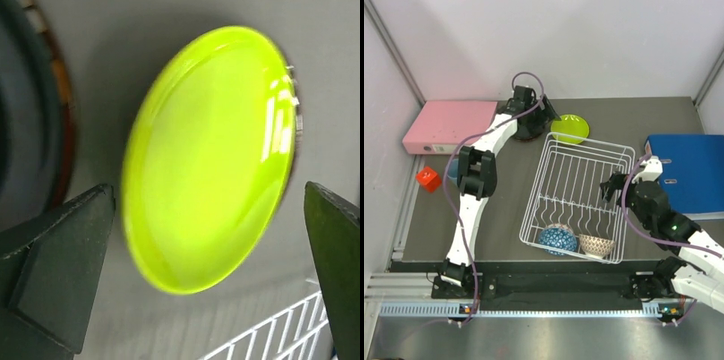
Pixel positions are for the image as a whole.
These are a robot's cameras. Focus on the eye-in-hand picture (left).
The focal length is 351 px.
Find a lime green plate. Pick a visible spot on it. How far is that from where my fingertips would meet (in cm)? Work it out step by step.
Where the fingertips would meet: at (207, 190), depth ≈ 14.9 cm
Lime green plate: at (210, 163), depth ≈ 21.8 cm
Forward = object depth − fingertip depth = 21.8 − 14.9 = 6.9 cm
Right of the fingertips ≈ 0.2 cm
Down from the fingertips ≈ -0.8 cm
Distance = √(forward² + right² + down²) = √(6.9² + 0.2² + (-0.8)²) = 6.9 cm
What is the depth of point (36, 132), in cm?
12.8
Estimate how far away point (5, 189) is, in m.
0.127
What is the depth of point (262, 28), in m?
0.231
